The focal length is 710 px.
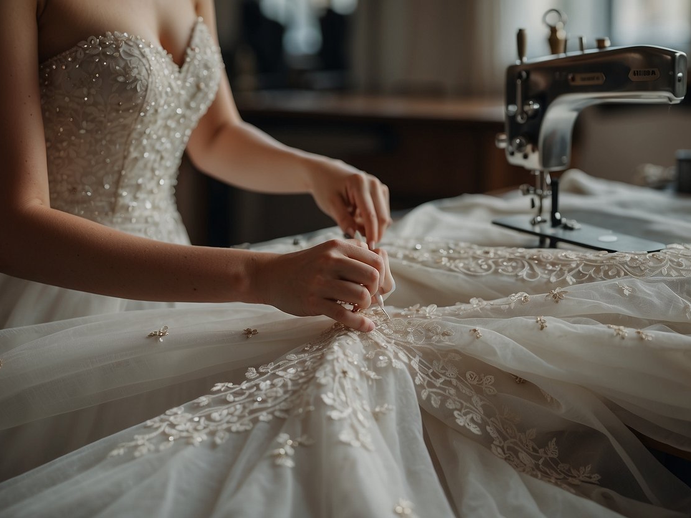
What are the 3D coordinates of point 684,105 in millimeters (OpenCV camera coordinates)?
(1793, -812, 3746)

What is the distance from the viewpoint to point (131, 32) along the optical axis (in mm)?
1055

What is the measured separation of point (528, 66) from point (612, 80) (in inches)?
6.4

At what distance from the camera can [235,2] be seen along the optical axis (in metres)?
5.19

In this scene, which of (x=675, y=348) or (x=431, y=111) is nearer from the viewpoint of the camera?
(x=675, y=348)

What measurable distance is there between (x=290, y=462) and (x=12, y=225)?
0.49 metres

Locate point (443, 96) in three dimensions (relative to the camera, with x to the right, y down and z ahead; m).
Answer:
(0.63, -1.04, 4.53)

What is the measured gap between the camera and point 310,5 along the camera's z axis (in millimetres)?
5565

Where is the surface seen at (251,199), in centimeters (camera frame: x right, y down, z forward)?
(-60, -38, 447)

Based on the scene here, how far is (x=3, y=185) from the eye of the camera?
0.87m

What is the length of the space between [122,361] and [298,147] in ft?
10.7

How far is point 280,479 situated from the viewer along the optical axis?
60cm

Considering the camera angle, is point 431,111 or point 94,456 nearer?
point 94,456

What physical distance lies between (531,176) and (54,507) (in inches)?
95.7

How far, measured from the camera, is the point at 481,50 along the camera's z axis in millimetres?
4707

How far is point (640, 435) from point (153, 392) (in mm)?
551

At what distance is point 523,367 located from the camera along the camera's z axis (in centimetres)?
73

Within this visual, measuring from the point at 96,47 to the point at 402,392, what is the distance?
2.19ft

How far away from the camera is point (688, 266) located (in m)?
0.87

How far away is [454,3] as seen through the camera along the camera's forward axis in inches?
192

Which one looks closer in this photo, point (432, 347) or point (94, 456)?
point (94, 456)

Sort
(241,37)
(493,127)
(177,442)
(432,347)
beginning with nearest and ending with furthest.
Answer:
(177,442) → (432,347) → (493,127) → (241,37)

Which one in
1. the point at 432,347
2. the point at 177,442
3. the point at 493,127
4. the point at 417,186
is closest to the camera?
the point at 177,442
